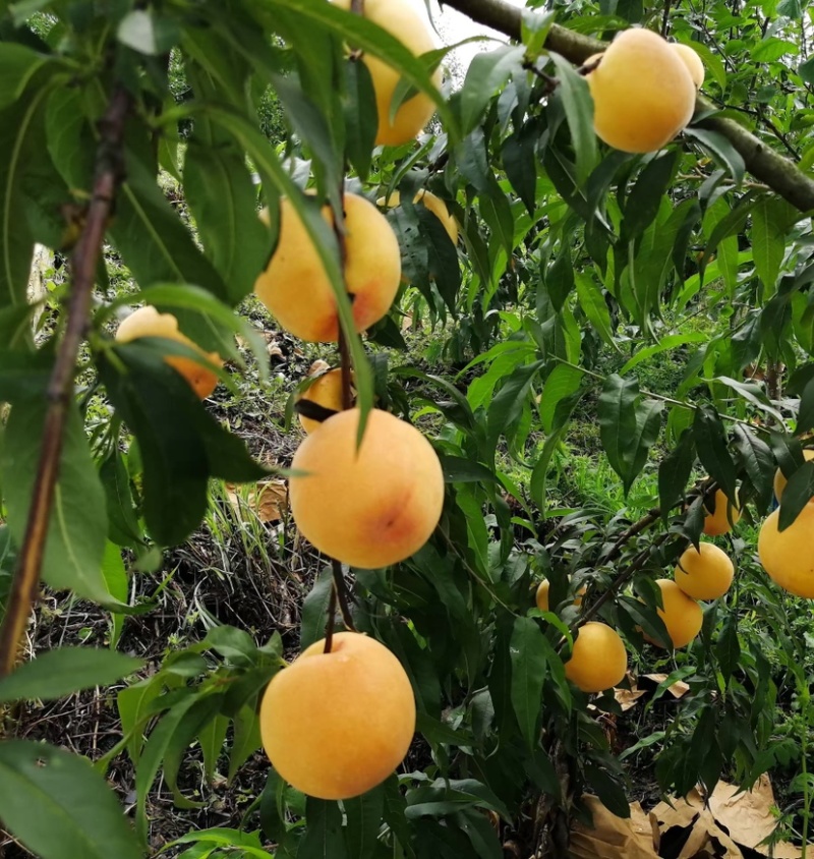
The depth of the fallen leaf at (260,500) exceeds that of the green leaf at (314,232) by 126.9 centimeters.
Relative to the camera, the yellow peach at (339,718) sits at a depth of 53.0 centimeters.
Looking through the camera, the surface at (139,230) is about 47.8 centimeters away.
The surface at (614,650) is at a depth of 96.0 centimeters.
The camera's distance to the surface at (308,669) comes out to 54.4 centimeters.
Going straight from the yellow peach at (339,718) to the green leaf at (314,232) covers 23.6 centimeters.
